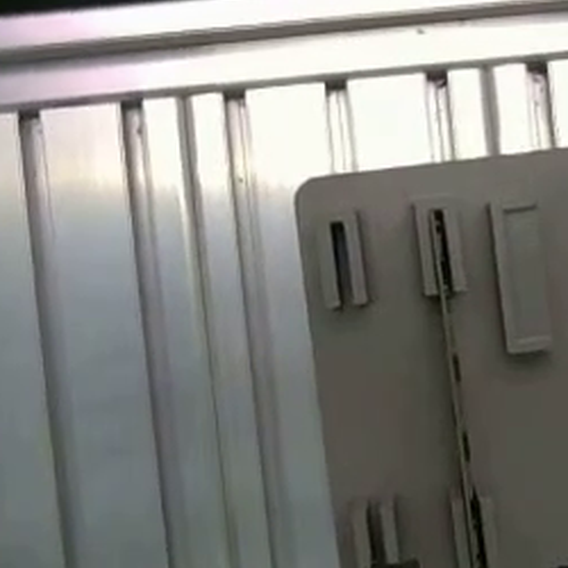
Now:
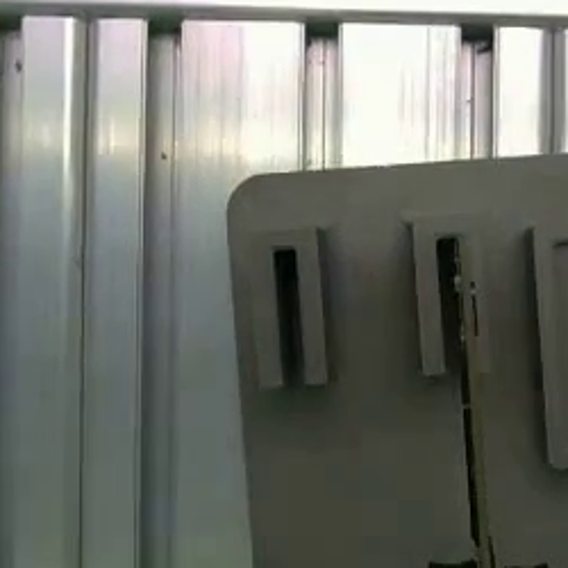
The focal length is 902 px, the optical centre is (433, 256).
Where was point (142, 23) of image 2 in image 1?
[218, 95]
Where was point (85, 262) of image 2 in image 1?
[200, 254]
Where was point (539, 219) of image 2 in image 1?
[493, 196]
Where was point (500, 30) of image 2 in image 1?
[451, 72]
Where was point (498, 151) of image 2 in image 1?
[460, 153]
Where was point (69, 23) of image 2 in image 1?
[172, 101]
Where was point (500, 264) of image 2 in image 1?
[471, 225]
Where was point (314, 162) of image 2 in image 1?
[341, 172]
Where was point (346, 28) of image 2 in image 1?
[351, 83]
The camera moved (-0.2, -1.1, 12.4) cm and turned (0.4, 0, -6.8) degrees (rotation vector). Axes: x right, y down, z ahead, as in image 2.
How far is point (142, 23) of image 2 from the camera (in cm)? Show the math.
Same point in image 1: (218, 95)
Lens distortion: small
With the camera's turn undone = (218, 95) rotated by (-0.4, 0, 6.8) degrees = (238, 77)
Disparity in x = 238 - 142 = 96 px
Pixels from centre = 238 - 433 = -195 px
Depth = (focal length * move right - pixels from centre * move ahead) / disparity = (902 * (-0.2) - (-195) * 12.4) / 96 = (-180.4 - (-2418)) / 96 = 2237.6 / 96 = 23.3 cm
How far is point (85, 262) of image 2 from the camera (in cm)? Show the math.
Same point in image 1: (200, 254)
Lens distortion: small
With the camera's turn undone = (200, 254) rotated by (-0.4, 0, 6.8) degrees = (202, 233)
Disparity in x = 202 - 85 = 117 px
Pixels from centre = 202 - 433 = -231 px
Depth = (focal length * move right - pixels from centre * move ahead) / disparity = (902 * (-0.2) - (-231) * 12.4) / 117 = (-180.4 - (-2864.4)) / 117 = 2684 / 117 = 22.9 cm
